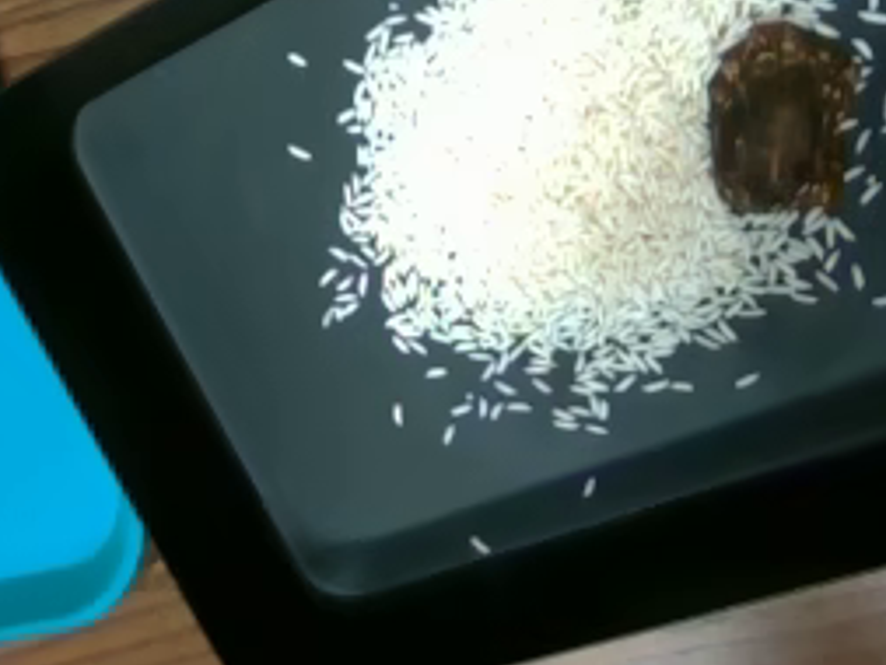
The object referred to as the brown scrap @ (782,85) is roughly 0.04 metres long.
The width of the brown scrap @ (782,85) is 0.03 metres.
